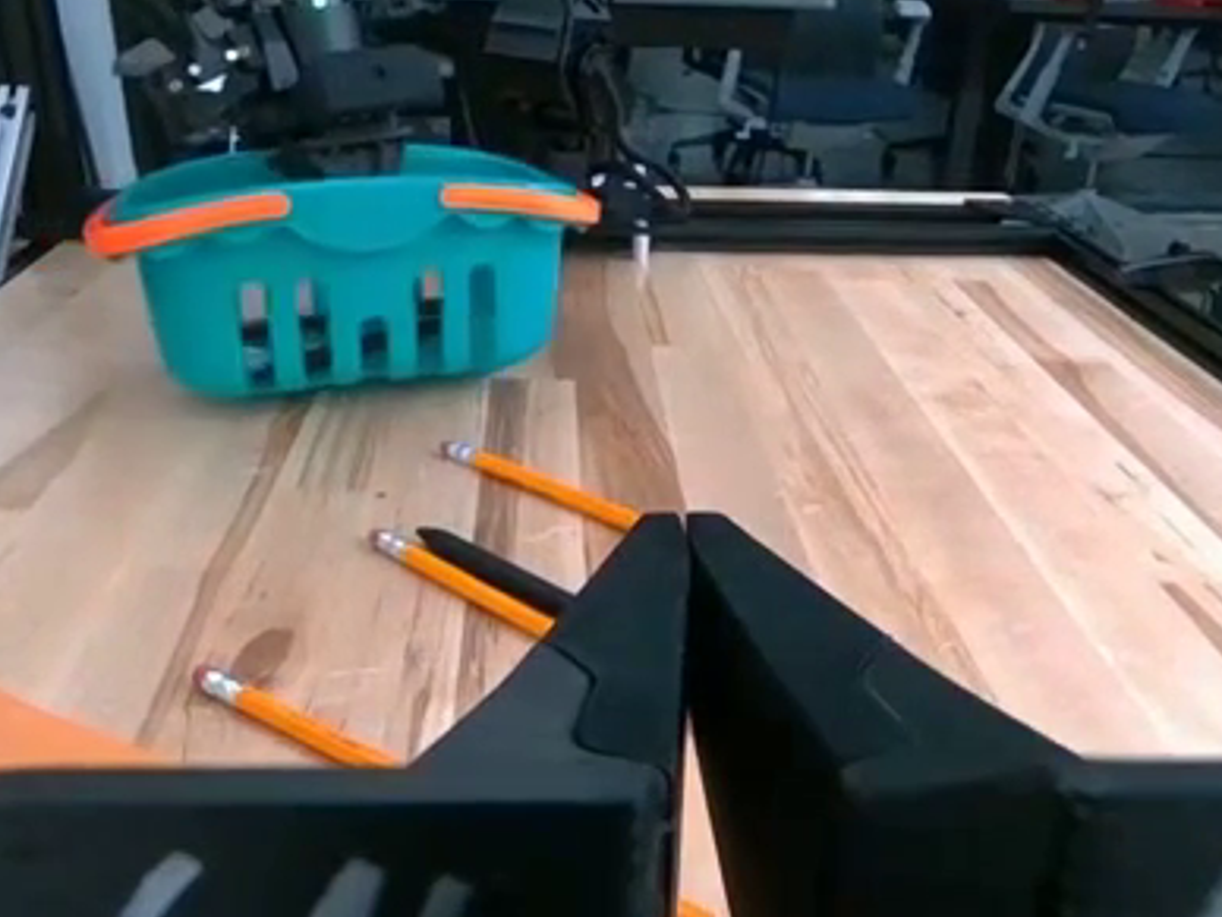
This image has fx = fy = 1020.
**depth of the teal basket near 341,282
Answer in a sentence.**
Measured from the camera, the teal basket near 341,282 is 461 mm away.

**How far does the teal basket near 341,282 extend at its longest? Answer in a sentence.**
In the real world, the longest dimension of the teal basket near 341,282 is about 191 mm.

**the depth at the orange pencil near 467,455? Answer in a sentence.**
The orange pencil near 467,455 has a depth from the camera of 465 mm.

